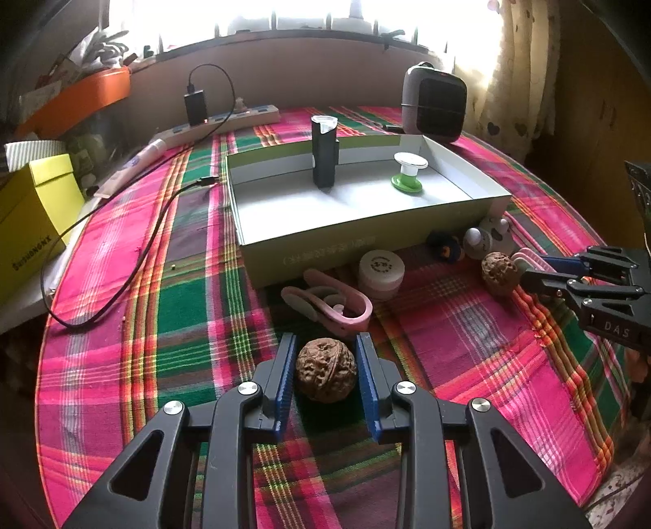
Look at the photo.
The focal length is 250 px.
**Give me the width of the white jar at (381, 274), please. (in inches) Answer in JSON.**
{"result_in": 1.0}

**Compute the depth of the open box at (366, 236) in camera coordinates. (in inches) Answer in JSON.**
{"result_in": 6.0}

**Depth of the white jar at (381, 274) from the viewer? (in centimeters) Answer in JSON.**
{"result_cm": 13.9}

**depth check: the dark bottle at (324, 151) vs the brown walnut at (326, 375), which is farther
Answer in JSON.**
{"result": "dark bottle"}

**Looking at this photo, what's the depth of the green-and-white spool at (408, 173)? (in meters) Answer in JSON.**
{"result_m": 0.222}

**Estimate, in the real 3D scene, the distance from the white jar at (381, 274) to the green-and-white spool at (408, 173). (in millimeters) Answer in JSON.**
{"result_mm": 139}

